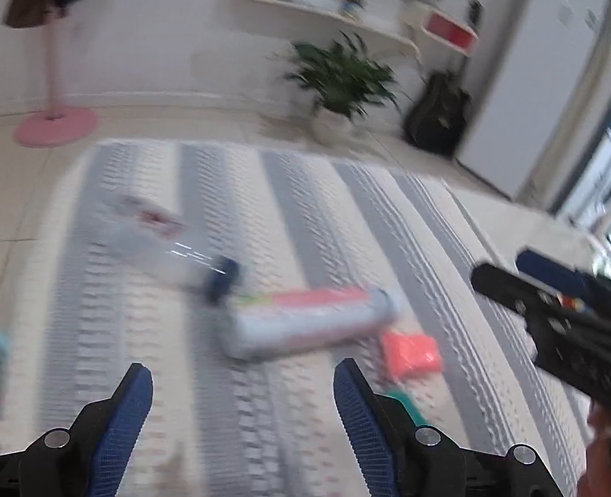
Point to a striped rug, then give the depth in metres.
(302, 198), 0.470 metres
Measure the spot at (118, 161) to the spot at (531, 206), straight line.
2.435 metres
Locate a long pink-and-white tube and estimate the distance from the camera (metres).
(308, 321), 0.270 metres
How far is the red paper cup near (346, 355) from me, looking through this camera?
Red paper cup not found
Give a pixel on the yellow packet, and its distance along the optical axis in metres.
No yellow packet in view
